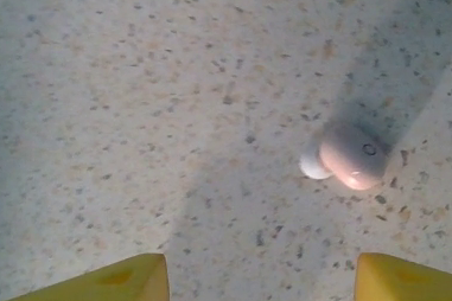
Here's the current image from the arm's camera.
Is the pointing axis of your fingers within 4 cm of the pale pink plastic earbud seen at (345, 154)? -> Yes.
